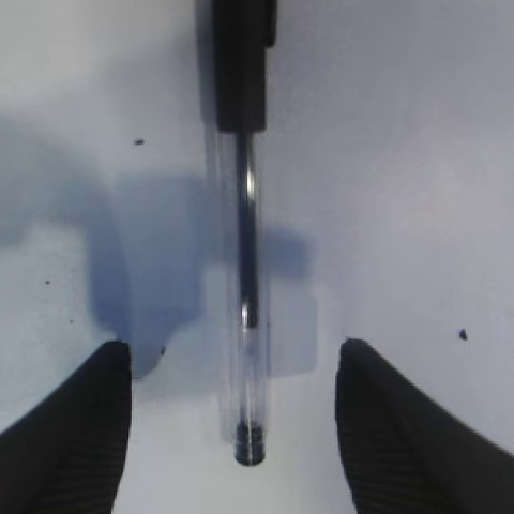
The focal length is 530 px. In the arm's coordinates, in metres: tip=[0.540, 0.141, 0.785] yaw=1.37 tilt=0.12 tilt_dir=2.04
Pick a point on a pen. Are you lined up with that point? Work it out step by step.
Pen: pixel (244, 24)
Spot straight below the gripper: (231, 358)
Gap right in the image ~ 0.001 m
Gap up in the image ~ 0.076 m
Image right, in the arm's axes = (cos(yaw), sin(yaw)) = (cos(1.37), sin(1.37)) = (0.199, 0.980)
Image up, in the arm's axes = (-sin(yaw), cos(yaw)) = (-0.980, 0.199)
Move = gap right * image right + gap up * image up = 0.001 * (0.199, 0.980) + 0.076 * (-0.980, 0.199) = (-0.074, 0.016) m
New position = tip + move = (0.540, 0.141) + (-0.074, 0.016) = (0.466, 0.157) m
Distance to move = sqrt((-0.074)**2 + 0.016**2) = 0.076 m
Lined up (within 0.02 m)? 0.076 >= 0.02, so no
